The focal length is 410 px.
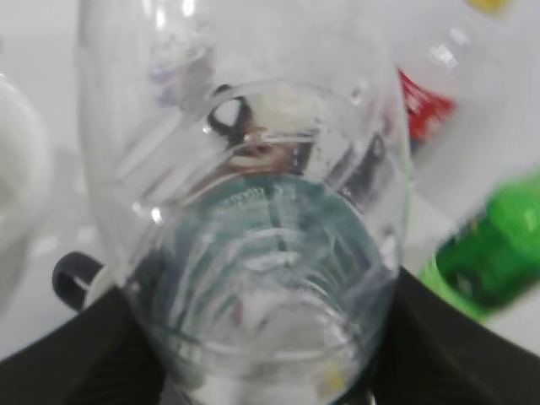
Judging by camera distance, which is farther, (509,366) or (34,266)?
(34,266)

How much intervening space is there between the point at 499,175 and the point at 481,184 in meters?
0.030

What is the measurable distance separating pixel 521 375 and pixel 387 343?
0.029 meters

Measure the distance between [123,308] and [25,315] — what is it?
0.217 meters

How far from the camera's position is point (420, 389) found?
0.226 feet

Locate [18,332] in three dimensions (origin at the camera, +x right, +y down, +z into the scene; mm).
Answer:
(-150, 86, 247)

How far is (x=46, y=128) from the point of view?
36.6 centimetres

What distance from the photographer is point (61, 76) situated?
16.58 inches

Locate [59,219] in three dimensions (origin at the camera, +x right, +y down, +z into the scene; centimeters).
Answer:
(-15.5, 2.4, 30.4)

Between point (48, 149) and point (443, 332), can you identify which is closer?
point (443, 332)

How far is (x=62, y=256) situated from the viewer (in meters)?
0.284

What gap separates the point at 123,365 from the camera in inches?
2.67

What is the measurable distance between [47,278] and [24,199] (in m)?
0.073

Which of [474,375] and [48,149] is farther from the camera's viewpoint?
[48,149]

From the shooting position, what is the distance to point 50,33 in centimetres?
47.2

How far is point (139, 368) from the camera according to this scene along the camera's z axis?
77 mm

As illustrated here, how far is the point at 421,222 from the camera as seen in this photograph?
0.359m

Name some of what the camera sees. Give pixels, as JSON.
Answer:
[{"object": "clear ribbed cestbon bottle", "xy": [252, 212]}]
